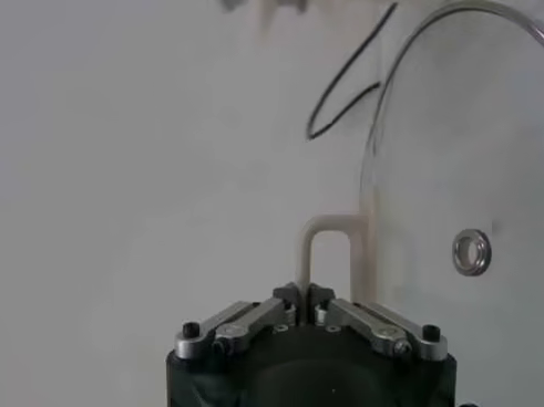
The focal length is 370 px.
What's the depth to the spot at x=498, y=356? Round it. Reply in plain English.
From the viewpoint of this photo, the spot at x=498, y=356 is 29 cm away.

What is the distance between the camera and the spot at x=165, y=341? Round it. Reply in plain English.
The distance between the lens and the spot at x=165, y=341 is 56 cm.

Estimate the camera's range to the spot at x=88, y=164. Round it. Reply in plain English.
In this image, the depth of the spot at x=88, y=164 is roughly 56 cm.

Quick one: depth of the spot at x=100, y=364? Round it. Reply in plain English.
The picture puts the spot at x=100, y=364 at a depth of 56 cm.

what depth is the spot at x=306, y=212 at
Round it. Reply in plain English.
The spot at x=306, y=212 lies at roughly 56 cm from the camera.

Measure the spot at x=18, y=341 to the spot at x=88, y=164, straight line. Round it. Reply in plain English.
The 3D distance between the spot at x=18, y=341 and the spot at x=88, y=164 comes to 30 cm.

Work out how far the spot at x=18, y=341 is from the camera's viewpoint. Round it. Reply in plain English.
The distance from the camera to the spot at x=18, y=341 is 57 cm.

